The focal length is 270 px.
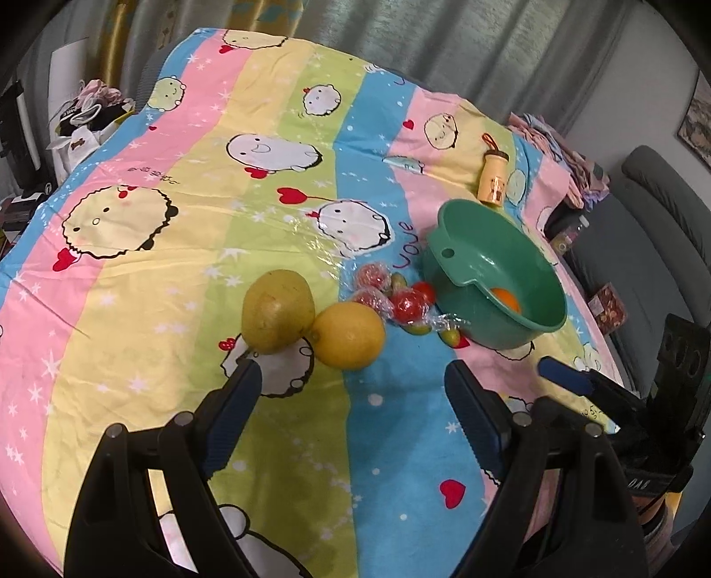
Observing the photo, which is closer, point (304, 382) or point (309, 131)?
point (304, 382)

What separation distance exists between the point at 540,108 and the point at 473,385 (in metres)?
1.544

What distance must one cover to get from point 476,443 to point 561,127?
1693 millimetres

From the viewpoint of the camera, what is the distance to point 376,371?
0.221 meters

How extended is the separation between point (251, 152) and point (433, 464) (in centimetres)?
47.2

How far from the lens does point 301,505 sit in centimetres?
13.1

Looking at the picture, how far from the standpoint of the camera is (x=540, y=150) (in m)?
0.626

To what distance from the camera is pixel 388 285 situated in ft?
0.840

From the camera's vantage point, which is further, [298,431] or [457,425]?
[457,425]

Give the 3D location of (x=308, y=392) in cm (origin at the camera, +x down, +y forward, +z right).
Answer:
(7.5, 18.7, -3.5)

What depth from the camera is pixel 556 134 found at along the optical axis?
2.277 feet

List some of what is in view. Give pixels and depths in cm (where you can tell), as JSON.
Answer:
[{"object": "striped sheet", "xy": [133, 276], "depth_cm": 18.6}, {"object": "orange", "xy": [505, 299]}]

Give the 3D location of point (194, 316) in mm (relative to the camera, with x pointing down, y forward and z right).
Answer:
(21, 192, -131)

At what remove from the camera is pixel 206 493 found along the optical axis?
0.141 feet

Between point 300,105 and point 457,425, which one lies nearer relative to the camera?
point 457,425

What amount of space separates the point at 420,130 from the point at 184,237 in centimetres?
51.8

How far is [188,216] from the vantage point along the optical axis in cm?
25.1

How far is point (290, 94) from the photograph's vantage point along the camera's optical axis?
1.421ft
